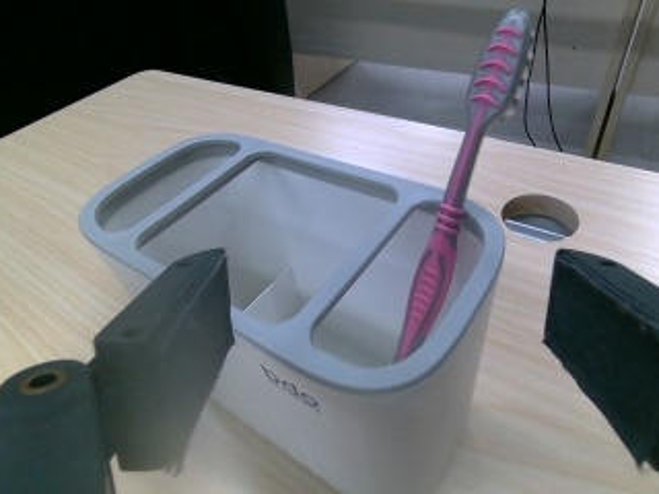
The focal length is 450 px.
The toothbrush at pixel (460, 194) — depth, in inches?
~5.5 inches.
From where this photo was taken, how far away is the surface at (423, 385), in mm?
~105 millimetres.
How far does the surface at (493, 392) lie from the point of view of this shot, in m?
~0.214 metres.
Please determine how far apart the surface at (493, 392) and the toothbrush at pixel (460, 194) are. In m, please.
~0.121 metres.
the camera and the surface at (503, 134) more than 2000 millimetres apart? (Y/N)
N.
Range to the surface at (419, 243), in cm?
~16.3 centimetres.
